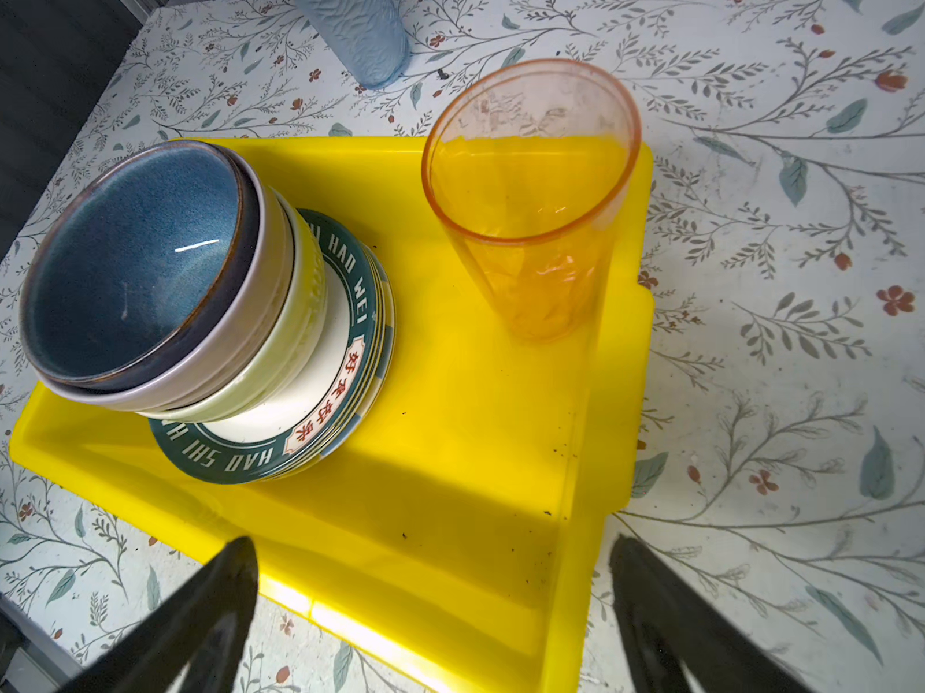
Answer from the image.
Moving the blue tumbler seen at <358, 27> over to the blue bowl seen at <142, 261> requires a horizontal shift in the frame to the left.
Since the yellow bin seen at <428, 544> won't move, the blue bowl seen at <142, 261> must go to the right in the image to meet it.
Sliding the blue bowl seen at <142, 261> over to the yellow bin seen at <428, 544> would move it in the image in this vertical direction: down.
